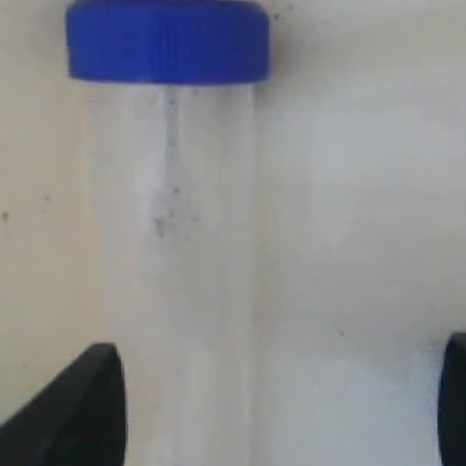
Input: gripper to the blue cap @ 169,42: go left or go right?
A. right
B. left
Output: B
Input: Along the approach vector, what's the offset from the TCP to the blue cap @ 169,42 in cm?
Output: 0.5 cm.
